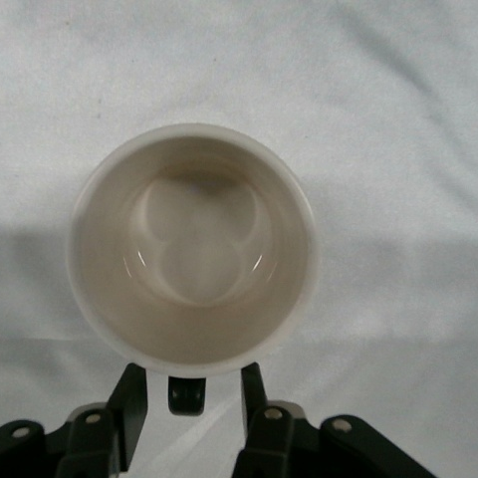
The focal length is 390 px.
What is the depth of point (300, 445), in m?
0.107
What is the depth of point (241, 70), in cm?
22.1
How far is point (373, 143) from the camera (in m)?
0.224
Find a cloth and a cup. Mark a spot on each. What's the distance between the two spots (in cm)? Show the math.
Cloth: at (396, 105), depth ≈ 22.2 cm
Cup: at (192, 246), depth ≈ 22.2 cm
Difference across the image ≈ 14.4 cm
Depth difference = 22.2 − 22.2 = 0.0 cm
Straight-line distance = √(difference across the image² + depth difference²) = √(14.4² + 0.0²) = 14.4 cm
